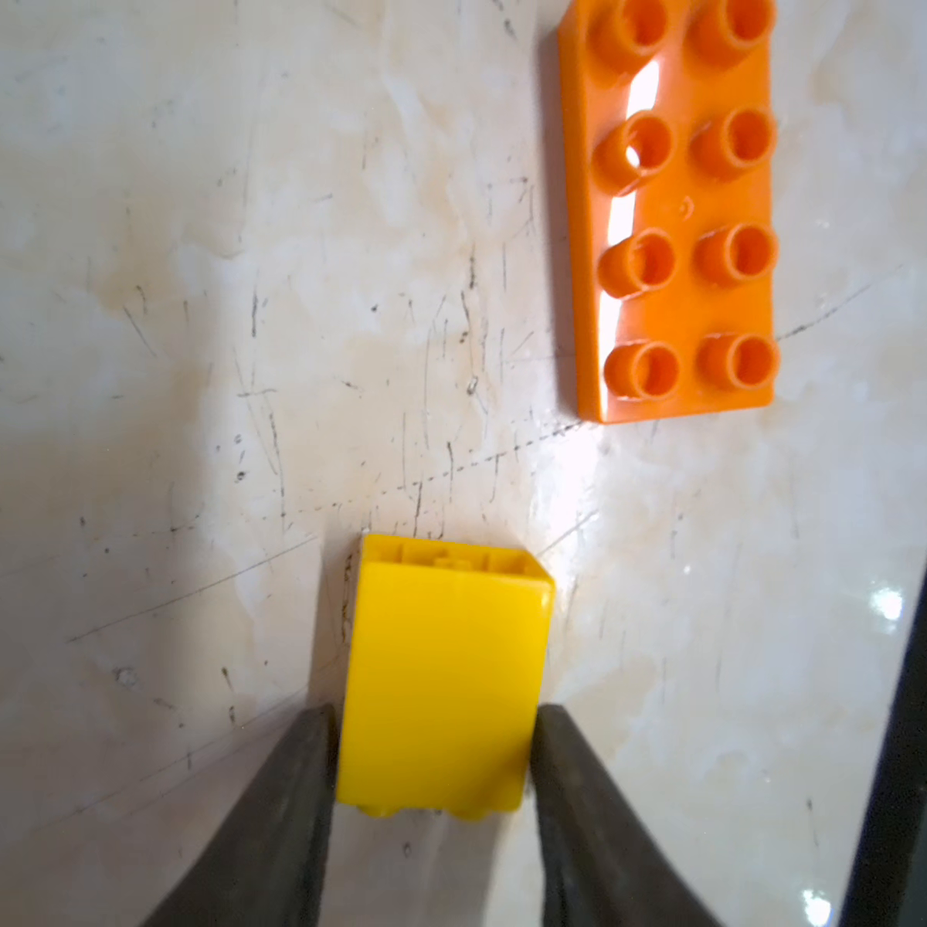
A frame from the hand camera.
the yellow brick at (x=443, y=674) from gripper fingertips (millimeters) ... 22
